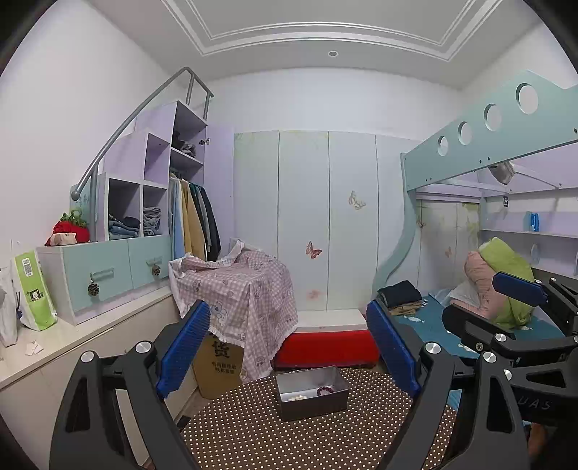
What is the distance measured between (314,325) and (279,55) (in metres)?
2.308

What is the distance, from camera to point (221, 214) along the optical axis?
1.704m

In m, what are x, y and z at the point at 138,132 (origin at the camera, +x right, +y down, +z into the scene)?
(-0.845, -0.612, 0.930)

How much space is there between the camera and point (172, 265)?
107.3 cm

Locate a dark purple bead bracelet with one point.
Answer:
(326, 391)

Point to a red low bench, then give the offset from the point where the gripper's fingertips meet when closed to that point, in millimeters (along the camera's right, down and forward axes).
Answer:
(325, 347), offset (251, 700, 1301)

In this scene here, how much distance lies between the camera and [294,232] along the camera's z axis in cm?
175.9

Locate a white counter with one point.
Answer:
(54, 347)

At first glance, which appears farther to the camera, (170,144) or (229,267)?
(229,267)

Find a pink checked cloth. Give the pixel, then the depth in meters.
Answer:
[238,289], 1.021 meters

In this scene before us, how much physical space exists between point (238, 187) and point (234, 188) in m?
0.032

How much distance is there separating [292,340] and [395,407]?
1.151 metres

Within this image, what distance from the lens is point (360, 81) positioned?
1.628 meters

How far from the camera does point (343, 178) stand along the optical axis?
1.697 meters

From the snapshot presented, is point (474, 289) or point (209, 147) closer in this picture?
point (474, 289)

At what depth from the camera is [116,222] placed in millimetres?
780

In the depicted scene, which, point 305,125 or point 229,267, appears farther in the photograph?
point 305,125

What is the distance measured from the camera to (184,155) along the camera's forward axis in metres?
1.368

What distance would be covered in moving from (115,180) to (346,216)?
5.149ft

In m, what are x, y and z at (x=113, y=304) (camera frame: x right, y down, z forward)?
(-0.775, 0.275, 0.732)

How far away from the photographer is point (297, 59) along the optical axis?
1.580 metres
